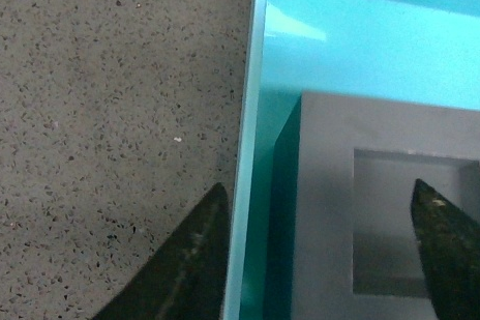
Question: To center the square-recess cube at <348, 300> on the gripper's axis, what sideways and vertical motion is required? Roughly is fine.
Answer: right by 1 in, down by 2 in

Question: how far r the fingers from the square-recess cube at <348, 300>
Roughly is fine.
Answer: about 2 in

